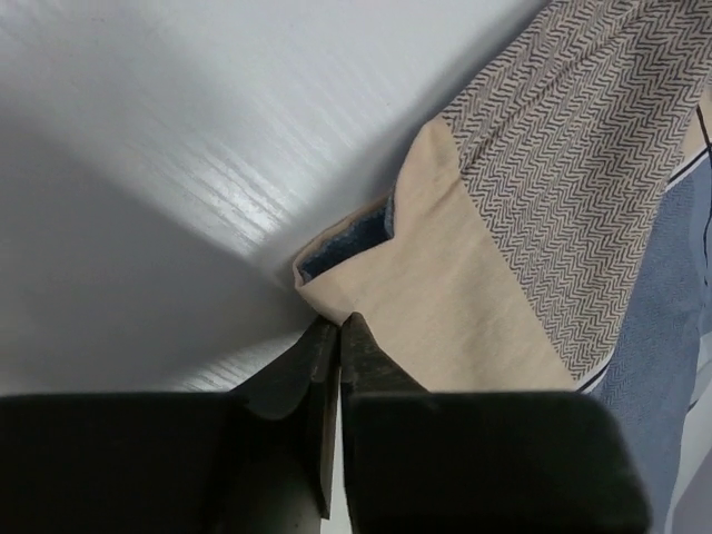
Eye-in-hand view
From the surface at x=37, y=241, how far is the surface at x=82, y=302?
17 millimetres
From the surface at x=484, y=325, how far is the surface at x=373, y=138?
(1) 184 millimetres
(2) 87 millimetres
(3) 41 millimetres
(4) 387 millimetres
(2) 87 millimetres
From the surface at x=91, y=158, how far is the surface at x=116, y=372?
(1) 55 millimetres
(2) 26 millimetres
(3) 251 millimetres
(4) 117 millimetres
(1) 55 millimetres
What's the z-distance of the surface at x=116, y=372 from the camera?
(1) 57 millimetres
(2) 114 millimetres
(2) 114 millimetres
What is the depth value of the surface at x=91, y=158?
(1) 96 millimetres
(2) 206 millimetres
(1) 96 millimetres
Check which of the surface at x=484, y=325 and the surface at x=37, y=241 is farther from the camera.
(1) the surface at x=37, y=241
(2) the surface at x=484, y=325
(2) the surface at x=484, y=325
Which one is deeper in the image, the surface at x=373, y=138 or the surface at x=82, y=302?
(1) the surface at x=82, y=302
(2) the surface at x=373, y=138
(2) the surface at x=373, y=138
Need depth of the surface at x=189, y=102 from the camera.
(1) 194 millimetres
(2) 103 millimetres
(2) 103 millimetres
